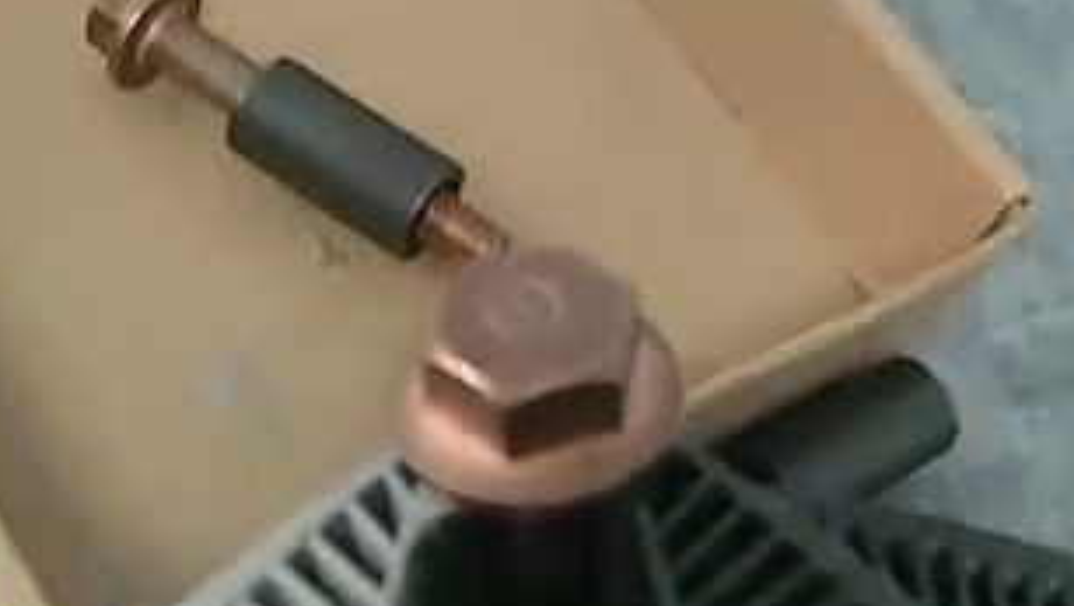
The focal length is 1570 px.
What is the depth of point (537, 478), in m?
0.115
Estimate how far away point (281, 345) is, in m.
0.231
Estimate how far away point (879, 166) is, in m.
0.247
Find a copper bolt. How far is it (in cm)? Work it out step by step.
Pixel: (540, 397)
Opposite edges: (414, 380), (680, 380)
Apparent size = 680 - 414 = 266 px
Physical size: about 2.0 cm
Distance = focal length * physical size / apparent size = 1570 * 2.0 / 266 = 11.8 cm
